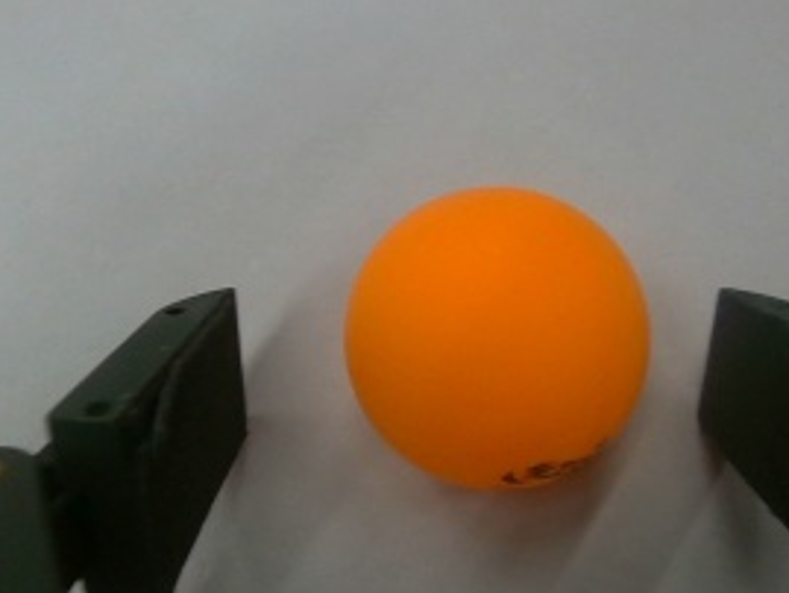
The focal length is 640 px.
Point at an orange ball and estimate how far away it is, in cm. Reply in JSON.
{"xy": [497, 333], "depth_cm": 7.2}
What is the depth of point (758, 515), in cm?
9.7
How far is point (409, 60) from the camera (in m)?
0.134
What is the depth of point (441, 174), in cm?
12.3
